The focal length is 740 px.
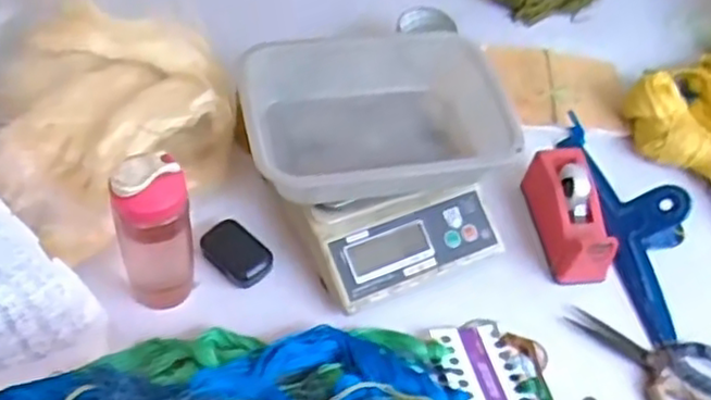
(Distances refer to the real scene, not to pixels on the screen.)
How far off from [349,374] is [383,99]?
326mm

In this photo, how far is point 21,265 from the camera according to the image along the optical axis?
0.728 meters

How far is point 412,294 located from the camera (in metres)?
0.789

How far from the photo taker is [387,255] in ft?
2.589

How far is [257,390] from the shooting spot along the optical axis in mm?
677

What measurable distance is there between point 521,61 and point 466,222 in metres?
0.357

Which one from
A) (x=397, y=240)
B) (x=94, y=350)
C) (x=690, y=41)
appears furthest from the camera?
(x=690, y=41)

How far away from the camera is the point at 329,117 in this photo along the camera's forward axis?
0.848m

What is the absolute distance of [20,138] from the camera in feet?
2.388

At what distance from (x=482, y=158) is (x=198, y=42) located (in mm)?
343

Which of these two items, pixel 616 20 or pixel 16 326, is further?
pixel 616 20

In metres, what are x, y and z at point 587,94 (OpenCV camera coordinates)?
(0.317, -0.145, 1.011)

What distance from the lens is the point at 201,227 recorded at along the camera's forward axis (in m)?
0.839

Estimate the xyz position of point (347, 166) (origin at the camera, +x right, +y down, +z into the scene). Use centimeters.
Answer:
(-0.9, -3.7, 83.6)

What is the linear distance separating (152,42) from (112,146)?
13.5 centimetres

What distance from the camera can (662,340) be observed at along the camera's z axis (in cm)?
79.8

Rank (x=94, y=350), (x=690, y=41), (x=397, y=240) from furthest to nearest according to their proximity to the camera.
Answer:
(x=690, y=41) → (x=397, y=240) → (x=94, y=350)

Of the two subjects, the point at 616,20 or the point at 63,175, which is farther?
the point at 616,20

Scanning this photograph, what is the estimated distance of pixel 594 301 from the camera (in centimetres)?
84.3

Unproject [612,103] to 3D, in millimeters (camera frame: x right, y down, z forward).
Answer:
(349, -131, 1004)

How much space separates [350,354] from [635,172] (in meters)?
0.473

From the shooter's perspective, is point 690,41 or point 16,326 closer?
point 16,326

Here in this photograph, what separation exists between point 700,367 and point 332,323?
390 mm
